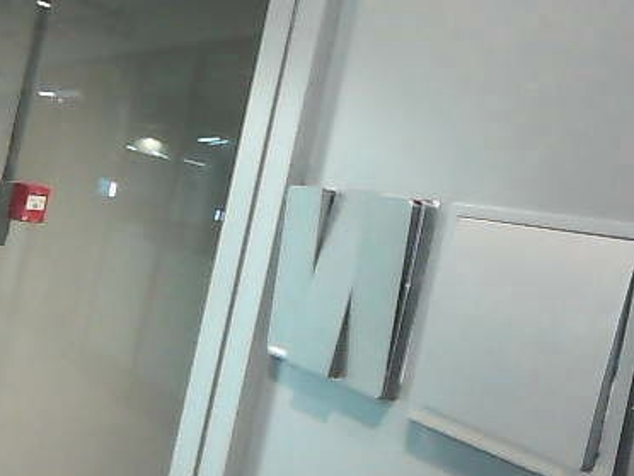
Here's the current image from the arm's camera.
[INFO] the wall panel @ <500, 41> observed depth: 32.2 cm.
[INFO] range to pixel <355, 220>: 35.4 cm.
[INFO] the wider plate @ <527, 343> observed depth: 27.3 cm.
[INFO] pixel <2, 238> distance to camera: 172.6 cm.
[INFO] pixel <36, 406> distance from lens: 193.1 cm.
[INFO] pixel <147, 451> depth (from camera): 246.3 cm.
